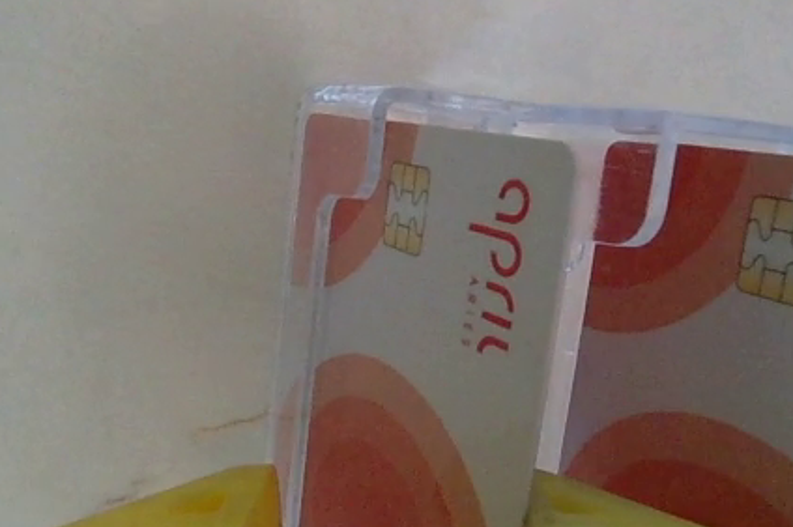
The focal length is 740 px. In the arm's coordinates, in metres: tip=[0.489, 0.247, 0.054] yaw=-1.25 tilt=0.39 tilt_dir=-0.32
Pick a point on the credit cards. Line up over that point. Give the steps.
Credit cards: at (421, 406)
Spot straight below the gripper: (390, 499)
Error right in the image: about 0.003 m
Error up in the image: about 0.013 m
Image right, in the arm's axes = (cos(yaw), sin(yaw)) = (cos(-1.25), sin(-1.25)) = (0.315, -0.949)
Image up, in the arm's axes = (-sin(yaw), cos(yaw)) = (0.949, 0.315)
Move = error right * image right + error up * image up = 0.003 * (0.315, -0.949) + 0.013 * (0.949, 0.315) = (0.013, 0.001) m
Goal = tip + move = (0.489, 0.247) + (0.013, 0.001) = (0.502, 0.248) m
Length of the move = sqrt(0.013^2 + 0.001^2) = 0.013 m
Already lined up (within 0.02 m)? 0.013 < 0.02, so yes
